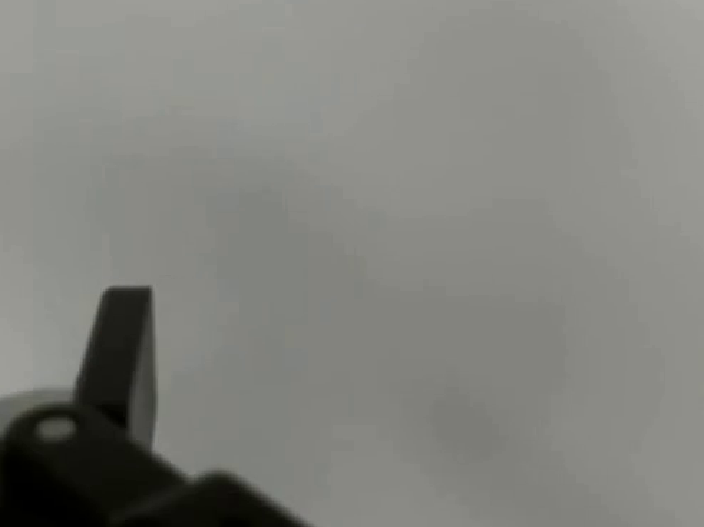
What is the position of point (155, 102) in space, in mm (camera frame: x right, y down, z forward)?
(-47, -39, 248)

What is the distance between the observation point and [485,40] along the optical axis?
0.24m

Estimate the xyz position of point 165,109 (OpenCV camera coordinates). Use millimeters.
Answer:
(-45, -37, 249)

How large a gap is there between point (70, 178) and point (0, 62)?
0.108ft

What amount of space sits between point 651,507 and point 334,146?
116 millimetres

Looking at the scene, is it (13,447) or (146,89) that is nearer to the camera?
(13,447)

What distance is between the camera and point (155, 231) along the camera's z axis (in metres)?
0.26

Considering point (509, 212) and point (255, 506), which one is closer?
point (255, 506)

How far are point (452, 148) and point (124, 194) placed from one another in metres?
0.08

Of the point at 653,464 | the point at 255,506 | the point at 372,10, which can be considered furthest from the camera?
the point at 653,464

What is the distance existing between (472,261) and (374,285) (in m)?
0.02

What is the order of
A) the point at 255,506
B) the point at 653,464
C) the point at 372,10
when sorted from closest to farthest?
the point at 255,506 < the point at 372,10 < the point at 653,464

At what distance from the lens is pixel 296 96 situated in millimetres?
248

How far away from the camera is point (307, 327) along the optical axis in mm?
260

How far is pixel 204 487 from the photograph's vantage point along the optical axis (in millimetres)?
98

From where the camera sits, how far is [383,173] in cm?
25.1

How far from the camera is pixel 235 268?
25.7 centimetres

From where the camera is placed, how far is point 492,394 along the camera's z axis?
0.26m

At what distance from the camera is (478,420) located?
26.3 cm

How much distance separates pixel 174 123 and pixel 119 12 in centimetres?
3.0

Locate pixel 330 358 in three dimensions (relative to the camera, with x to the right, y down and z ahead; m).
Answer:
(-0.006, 0.023, 0.261)

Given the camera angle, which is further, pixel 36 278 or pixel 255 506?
pixel 36 278

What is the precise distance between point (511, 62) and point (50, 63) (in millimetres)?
109
